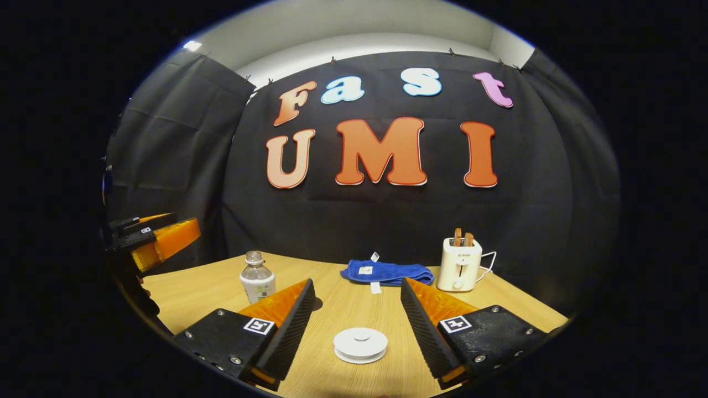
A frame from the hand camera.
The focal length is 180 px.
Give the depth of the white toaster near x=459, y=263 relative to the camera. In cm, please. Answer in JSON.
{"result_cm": 37.1}
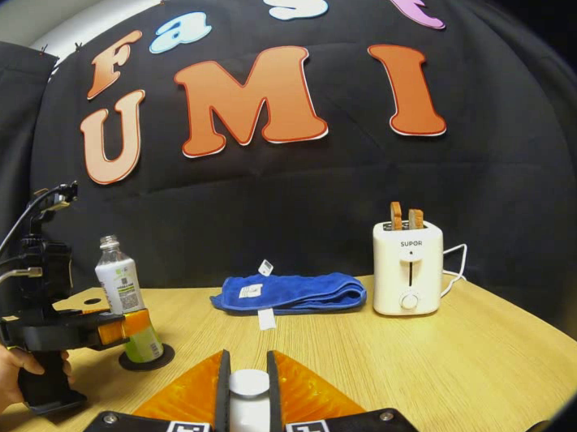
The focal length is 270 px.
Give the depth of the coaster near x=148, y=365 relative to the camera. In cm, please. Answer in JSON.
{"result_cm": 24.2}
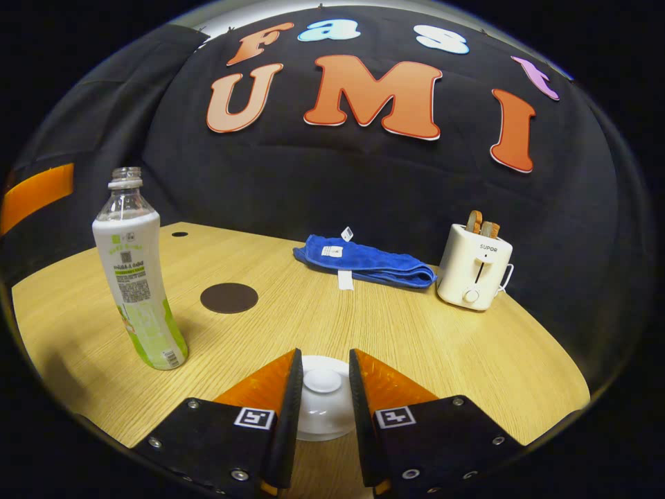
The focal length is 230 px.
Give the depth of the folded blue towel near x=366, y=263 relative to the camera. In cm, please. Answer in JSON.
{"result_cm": 44.8}
